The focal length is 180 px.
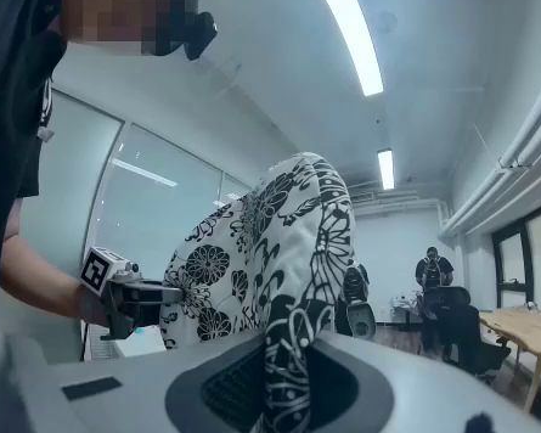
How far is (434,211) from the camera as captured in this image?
340.2 cm

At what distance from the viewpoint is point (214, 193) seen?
6.800 ft

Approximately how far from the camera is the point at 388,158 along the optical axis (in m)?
2.39

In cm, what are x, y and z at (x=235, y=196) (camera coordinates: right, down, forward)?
(-44.1, -25.4, 228.9)

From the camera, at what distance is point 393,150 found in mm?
2928

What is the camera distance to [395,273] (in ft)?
11.74

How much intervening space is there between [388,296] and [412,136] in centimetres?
339.4

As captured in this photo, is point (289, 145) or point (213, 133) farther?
point (289, 145)

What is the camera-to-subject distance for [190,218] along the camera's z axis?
180.0cm

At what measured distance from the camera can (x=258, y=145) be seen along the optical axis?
2.82 metres

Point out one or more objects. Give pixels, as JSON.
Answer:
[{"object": "cushion", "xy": [281, 281]}]

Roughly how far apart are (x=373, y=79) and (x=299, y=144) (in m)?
1.91

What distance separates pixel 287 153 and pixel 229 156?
139.6cm

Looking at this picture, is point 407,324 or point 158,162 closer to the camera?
point 158,162

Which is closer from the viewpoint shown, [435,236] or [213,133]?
[213,133]

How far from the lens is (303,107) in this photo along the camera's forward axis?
8.373ft

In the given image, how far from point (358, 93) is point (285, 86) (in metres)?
0.99

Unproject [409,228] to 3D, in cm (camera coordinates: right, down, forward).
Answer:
(328.5, 20.6, 368.8)
